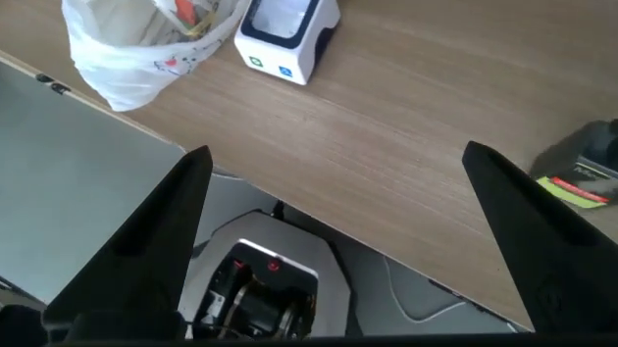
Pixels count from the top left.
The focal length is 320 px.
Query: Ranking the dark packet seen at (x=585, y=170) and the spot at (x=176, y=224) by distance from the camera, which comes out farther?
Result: Checking the dark packet seen at (x=585, y=170) against the spot at (x=176, y=224), the farther from the camera turns out to be the dark packet seen at (x=585, y=170).
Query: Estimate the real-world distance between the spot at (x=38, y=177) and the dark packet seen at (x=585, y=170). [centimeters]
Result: The segment joining the spot at (x=38, y=177) and the dark packet seen at (x=585, y=170) has a length of 195.9 cm.
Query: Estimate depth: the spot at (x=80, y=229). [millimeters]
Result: The distance from the camera to the spot at (x=80, y=229) is 1382 mm.
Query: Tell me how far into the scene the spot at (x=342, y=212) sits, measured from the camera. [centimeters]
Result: The spot at (x=342, y=212) appears at a camera distance of 36.9 cm.
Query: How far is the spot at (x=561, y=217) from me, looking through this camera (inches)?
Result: The spot at (x=561, y=217) lies at roughly 3.1 in from the camera.
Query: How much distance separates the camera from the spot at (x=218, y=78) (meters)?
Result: The spot at (x=218, y=78) sits 0.456 m from the camera.
